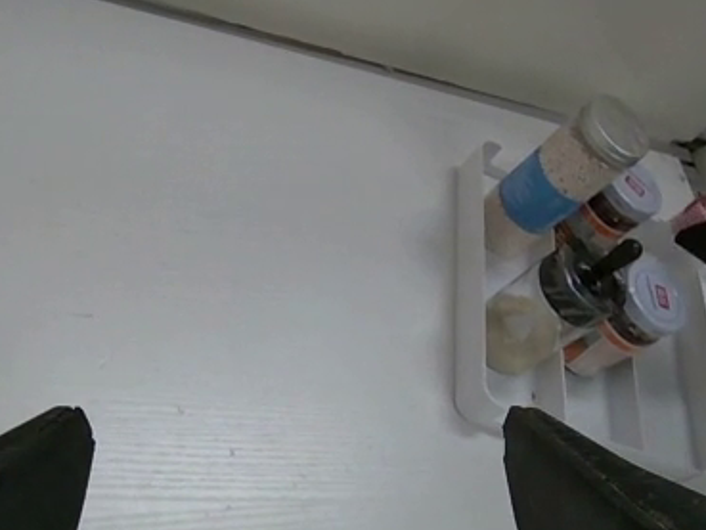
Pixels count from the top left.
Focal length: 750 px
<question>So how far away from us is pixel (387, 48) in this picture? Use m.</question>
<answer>0.73 m</answer>
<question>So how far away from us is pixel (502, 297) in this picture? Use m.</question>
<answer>0.58 m</answer>
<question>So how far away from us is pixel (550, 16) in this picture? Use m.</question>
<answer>0.73 m</answer>
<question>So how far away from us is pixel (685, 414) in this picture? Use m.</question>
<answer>0.68 m</answer>
